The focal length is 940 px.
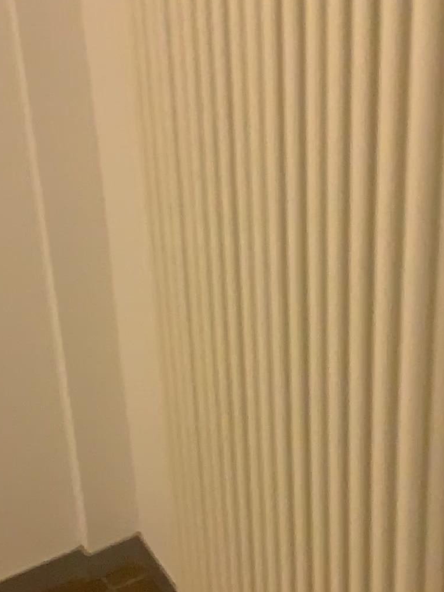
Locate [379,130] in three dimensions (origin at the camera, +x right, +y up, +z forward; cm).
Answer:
(16, 16, 94)

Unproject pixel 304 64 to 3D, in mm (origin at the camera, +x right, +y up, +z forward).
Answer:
(90, 252, 1038)

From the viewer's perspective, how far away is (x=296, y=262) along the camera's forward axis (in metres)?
1.15

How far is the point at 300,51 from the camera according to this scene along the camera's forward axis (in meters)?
1.04

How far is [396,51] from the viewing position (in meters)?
0.90

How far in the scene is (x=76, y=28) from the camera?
1967mm

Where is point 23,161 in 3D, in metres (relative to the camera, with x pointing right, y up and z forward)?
(-0.43, 0.29, 2.01)

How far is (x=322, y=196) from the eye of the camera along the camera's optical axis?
1.06 m

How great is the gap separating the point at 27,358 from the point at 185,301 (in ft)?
2.55

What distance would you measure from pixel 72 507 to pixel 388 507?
1423 millimetres

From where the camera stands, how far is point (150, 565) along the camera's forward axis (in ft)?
7.88

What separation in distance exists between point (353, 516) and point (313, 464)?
99 millimetres

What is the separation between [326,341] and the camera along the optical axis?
1.12 m

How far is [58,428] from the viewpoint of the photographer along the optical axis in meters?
2.24

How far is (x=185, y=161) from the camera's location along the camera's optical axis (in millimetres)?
1394

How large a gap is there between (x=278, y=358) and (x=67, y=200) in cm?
100
